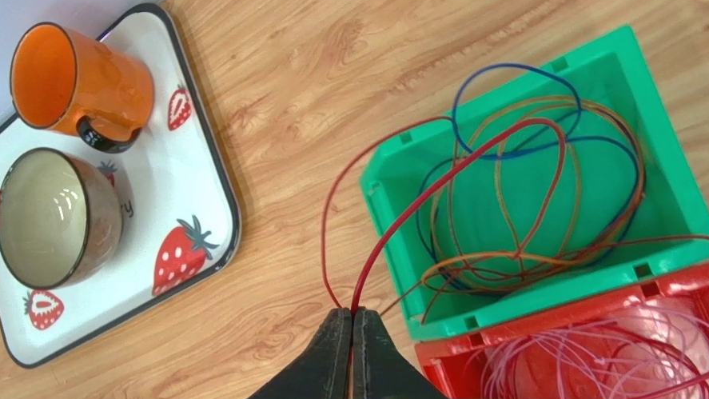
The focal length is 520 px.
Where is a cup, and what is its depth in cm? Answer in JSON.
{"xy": [81, 89], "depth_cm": 41.2}
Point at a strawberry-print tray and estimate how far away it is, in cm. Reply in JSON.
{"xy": [167, 176], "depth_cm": 48.2}
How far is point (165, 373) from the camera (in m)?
0.493
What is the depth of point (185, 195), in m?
0.472
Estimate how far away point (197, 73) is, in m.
0.468
